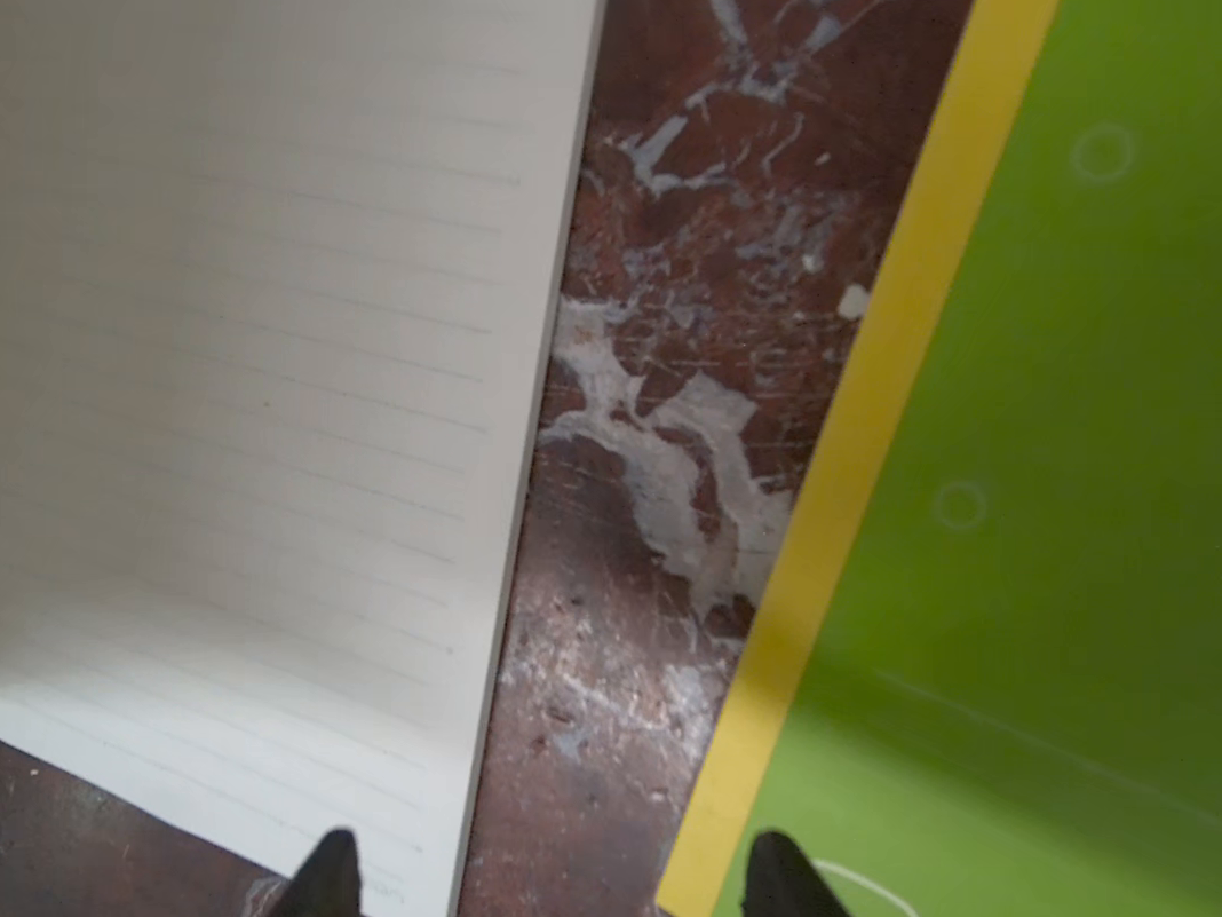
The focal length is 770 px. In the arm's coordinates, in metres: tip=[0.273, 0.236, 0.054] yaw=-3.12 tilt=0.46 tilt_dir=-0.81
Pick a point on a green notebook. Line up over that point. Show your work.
Green notebook: pixel (1211, 749)
Spot straight below the gripper: (639, 690)
Offset right in the image ≈ 0.081 m
Offset up in the image ≈ 0.007 m (as if seen from straight overhead; perspective puts the point's pixel below the landing spot)
Image right, in the arm's axes = (cos(yaw), sin(yaw)) = (cos(-3.12), sin(-3.12)) = (-1.000, -0.022)
Image up, in the arm's axes = (-sin(yaw), cos(yaw)) = (0.022, -1.000)
Move = offset right * image right + offset up * image up = 0.081 * (-1.000, -0.022) + 0.007 * (0.022, -1.000) = (-0.081, -0.009) m
Target = tip + move = (0.273, 0.236) + (-0.081, -0.009) = (0.192, 0.227) m
Length of the move = sqrt((-0.081)^2 + (-0.009)^2) = 0.081 m
Lined up before the move (within 0.02 m)? 0.081 >= 0.02, so no
